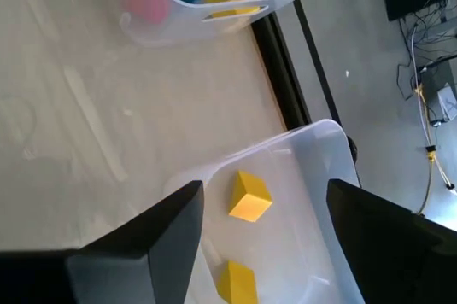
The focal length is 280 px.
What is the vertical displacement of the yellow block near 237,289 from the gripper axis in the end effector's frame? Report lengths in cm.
down by 13.4
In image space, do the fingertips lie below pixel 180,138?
yes
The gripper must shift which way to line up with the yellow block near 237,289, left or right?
left
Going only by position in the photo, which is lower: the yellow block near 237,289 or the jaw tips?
the yellow block near 237,289
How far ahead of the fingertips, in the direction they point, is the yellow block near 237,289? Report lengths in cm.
7.9
